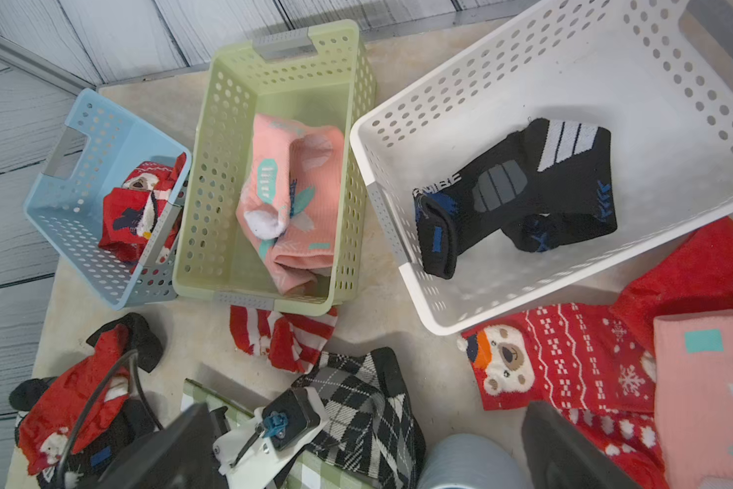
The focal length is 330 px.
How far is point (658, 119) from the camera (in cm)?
31.1
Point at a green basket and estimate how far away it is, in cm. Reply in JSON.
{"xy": [299, 75], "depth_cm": 44.8}
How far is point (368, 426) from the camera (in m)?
0.32
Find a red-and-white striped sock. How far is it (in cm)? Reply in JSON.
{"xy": [289, 338], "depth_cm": 36.4}
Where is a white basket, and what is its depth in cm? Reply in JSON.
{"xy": [707, 151], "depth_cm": 29.2}
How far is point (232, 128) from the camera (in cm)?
44.9
